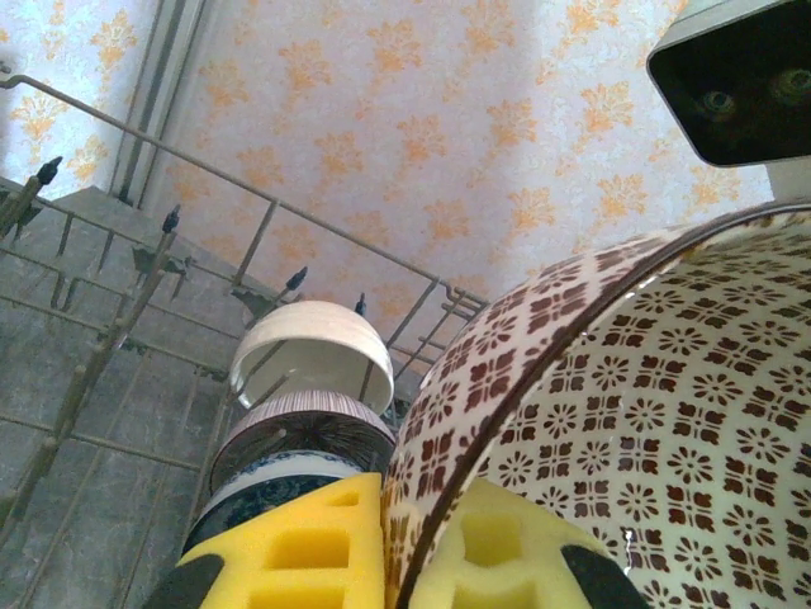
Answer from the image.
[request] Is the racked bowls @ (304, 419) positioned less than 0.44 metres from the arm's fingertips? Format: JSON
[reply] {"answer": true}
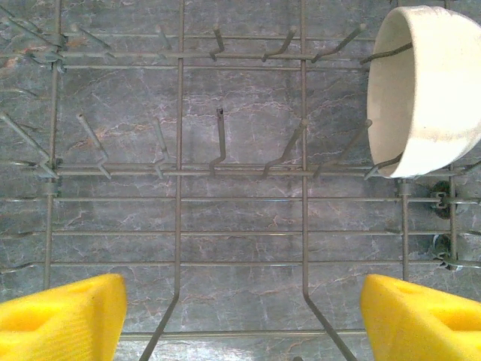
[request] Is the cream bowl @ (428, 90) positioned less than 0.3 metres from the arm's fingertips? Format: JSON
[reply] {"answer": true}
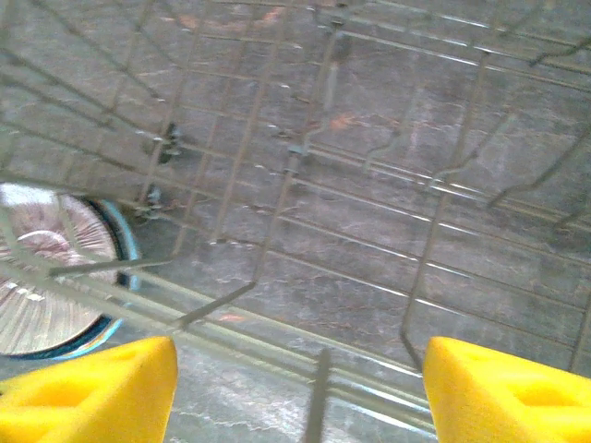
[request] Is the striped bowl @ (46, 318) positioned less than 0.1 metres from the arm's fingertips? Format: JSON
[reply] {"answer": false}
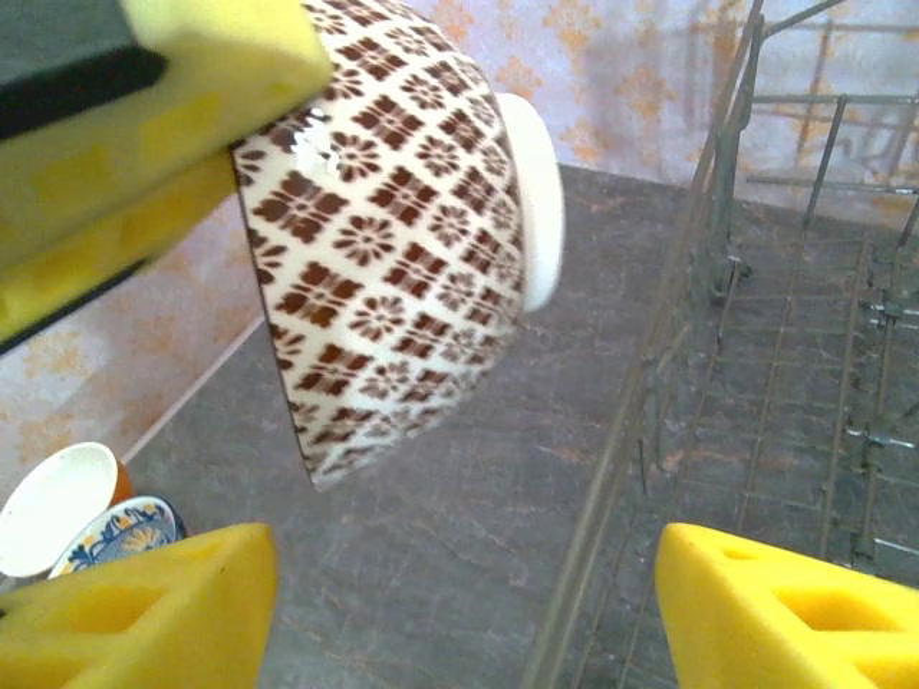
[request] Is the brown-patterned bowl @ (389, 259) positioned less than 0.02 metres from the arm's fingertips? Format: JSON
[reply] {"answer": false}
